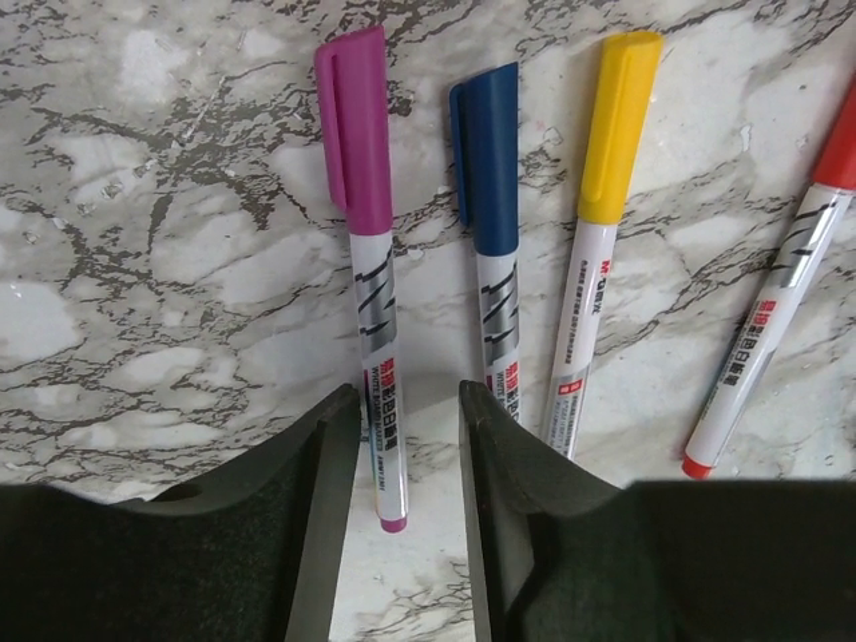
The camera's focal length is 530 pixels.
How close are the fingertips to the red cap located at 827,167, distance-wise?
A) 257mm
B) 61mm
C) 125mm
C
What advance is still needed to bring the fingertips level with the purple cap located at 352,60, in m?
0.025m
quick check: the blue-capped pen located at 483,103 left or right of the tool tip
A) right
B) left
A
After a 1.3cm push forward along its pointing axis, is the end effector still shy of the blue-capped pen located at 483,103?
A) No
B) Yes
B
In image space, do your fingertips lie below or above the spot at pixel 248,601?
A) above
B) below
A
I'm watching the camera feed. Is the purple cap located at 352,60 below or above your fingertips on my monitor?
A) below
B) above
B
